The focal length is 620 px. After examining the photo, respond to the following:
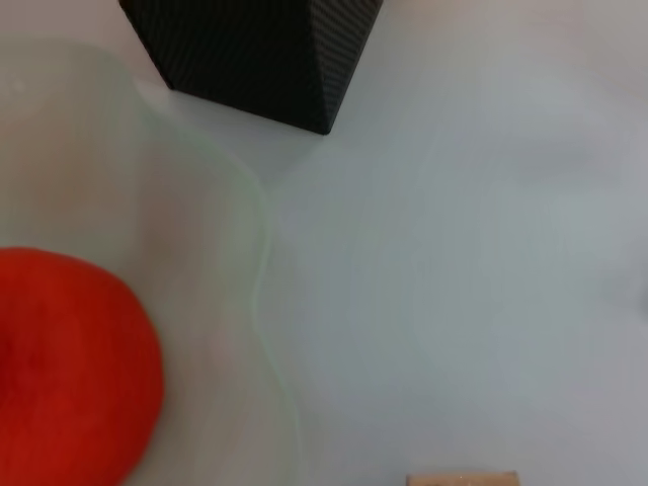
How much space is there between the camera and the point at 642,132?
0.748ft

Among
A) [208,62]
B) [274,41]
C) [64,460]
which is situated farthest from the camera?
[208,62]

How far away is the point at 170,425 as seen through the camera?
210 millimetres

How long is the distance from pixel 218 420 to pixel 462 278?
0.319ft

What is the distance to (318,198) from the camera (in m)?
0.233

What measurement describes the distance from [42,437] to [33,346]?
0.025m

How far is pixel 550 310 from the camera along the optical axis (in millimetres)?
211

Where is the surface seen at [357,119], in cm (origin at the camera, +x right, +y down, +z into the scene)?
(1.6, -4.9, 24.1)

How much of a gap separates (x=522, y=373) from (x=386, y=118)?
0.348ft

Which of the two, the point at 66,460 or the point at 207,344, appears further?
the point at 207,344

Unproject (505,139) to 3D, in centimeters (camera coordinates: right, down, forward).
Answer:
(7.0, -4.0, 23.2)

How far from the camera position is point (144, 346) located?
0.198 metres

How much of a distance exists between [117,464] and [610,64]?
223mm

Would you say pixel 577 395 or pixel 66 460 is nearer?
pixel 66 460

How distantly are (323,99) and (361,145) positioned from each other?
2.8 centimetres

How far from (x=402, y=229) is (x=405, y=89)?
58 millimetres

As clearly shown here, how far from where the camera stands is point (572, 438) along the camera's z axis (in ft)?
0.651

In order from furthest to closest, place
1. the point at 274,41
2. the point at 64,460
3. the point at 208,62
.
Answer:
the point at 208,62
the point at 274,41
the point at 64,460

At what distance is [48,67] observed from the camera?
0.668 feet

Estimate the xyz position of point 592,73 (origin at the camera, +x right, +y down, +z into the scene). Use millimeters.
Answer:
(105, -66, 237)

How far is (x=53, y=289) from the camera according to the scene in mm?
185

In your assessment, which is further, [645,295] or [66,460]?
[645,295]

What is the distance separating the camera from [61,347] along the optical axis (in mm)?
175
